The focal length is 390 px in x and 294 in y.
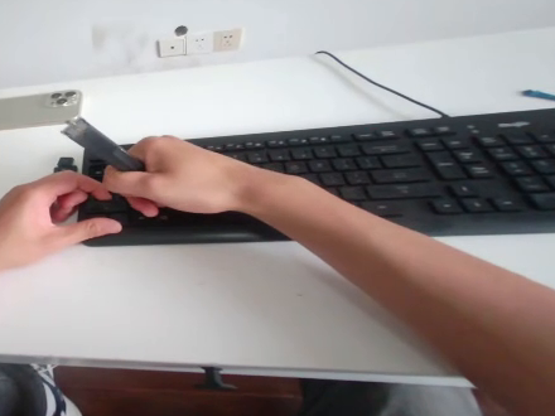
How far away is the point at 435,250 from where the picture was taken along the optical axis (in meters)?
0.291

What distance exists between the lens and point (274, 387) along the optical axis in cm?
95.1

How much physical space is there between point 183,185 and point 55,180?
11.8cm

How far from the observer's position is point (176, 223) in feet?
1.107

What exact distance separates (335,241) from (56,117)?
36.1cm

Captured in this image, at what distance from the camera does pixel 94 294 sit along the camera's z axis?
286 mm

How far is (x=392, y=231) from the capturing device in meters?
0.294

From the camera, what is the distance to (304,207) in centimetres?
28.0

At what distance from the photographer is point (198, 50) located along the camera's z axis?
1.245 metres

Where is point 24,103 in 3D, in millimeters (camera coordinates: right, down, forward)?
(-306, -178, 421)

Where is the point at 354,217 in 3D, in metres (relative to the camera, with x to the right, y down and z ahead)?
(0.042, 0.006, 0.290)

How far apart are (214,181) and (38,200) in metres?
0.142

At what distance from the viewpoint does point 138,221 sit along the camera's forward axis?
13.01 inches

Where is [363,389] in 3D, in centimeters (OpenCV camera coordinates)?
(6.8, 22.7, 47.9)

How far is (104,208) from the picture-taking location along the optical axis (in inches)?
13.08

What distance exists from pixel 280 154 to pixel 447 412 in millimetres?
335
